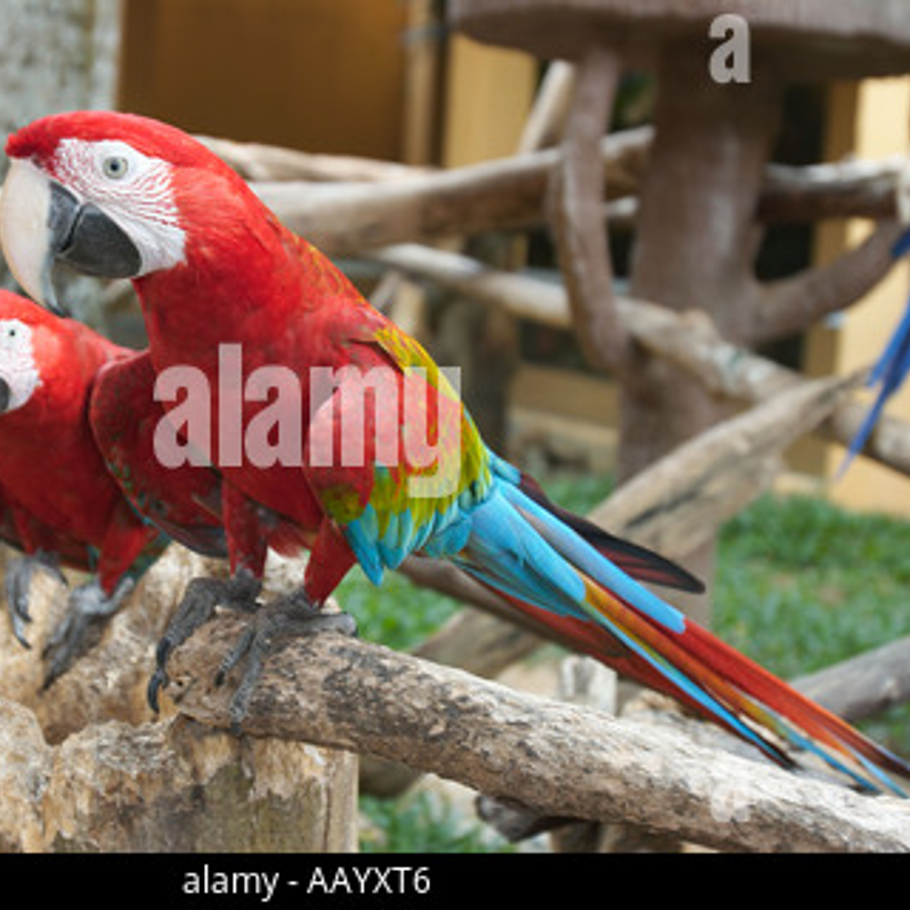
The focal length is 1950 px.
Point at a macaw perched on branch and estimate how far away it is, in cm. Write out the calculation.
Position in the image: (351, 427)
Edge pixels: (9, 154), (888, 786)
Span in the image = sqrt((888 - 9)**2 + (786 - 154)**2) = 1083 px
Real span ~ 74.4 cm
Depth = focal length * real span / span in the image = 1950 * 74.4 / 1083 = 134.0 cm
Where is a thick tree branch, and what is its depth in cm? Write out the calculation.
Position in the image: (590, 214)
Edge pixels: (584, 58), (595, 365)
Span in the image = sqrt((595 - 584)**2 + (365 - 58)**2) = 307 px
Real span ~ 38.7 cm
Depth = focal length * real span / span in the image = 1950 * 38.7 / 307 = 245.8 cm
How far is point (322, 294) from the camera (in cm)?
136.6
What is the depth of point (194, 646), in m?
1.486
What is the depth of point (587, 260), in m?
2.466
